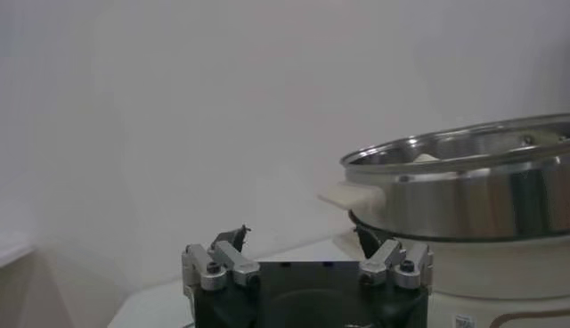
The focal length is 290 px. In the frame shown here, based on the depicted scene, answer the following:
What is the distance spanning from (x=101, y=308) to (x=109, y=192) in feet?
0.872

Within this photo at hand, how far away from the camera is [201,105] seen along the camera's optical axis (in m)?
0.641

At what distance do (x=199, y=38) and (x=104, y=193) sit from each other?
389 mm

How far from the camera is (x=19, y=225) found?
60.2cm

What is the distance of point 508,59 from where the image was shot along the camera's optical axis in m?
0.756

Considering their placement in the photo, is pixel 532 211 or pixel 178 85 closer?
pixel 532 211

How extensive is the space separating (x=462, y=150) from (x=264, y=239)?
452 millimetres

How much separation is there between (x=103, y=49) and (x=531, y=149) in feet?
2.327

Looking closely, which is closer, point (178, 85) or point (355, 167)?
point (355, 167)

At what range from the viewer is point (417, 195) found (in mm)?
261

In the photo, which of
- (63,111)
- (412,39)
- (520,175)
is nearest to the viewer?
(520,175)

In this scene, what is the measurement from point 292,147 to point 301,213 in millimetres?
159

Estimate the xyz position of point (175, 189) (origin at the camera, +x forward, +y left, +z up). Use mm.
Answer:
(650, 246, -54)

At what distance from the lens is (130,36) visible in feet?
1.968

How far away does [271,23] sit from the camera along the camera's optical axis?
649 millimetres

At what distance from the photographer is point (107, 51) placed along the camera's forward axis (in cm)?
59.5

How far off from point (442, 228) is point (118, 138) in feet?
2.039

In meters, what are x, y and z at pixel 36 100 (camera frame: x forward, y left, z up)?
(0.582, 0.503, 0.130)

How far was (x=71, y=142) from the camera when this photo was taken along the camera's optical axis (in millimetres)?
602

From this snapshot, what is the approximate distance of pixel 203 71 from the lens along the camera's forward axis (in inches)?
24.95

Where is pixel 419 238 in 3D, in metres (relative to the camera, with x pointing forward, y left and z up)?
(0.267, -0.121, -0.067)

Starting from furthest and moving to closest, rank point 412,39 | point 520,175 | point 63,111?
point 412,39 > point 63,111 > point 520,175

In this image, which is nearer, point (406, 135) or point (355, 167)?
point (355, 167)
